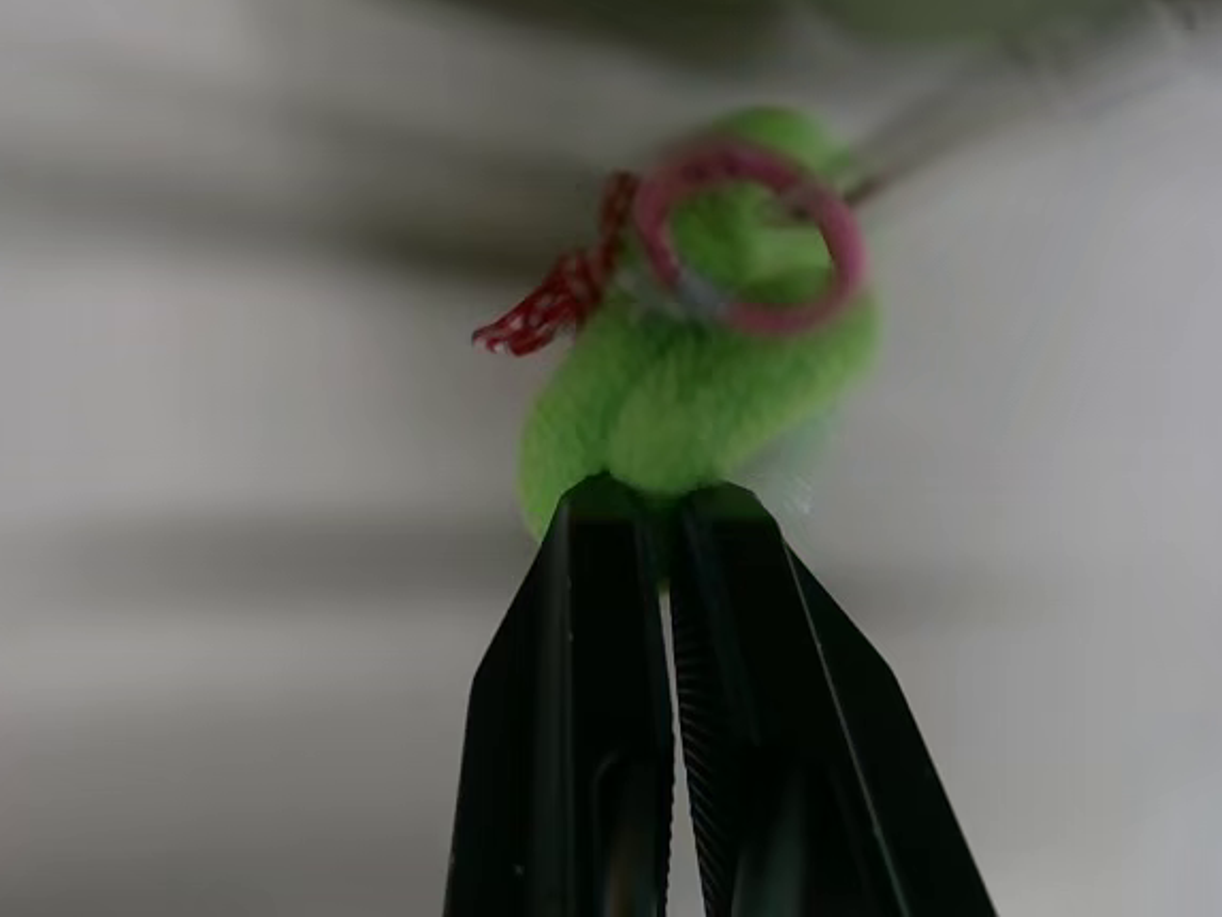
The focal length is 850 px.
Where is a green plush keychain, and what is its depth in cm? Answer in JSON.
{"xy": [726, 325], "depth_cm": 8.7}
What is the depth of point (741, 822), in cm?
6.3
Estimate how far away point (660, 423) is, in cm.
8.6
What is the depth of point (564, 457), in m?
0.092
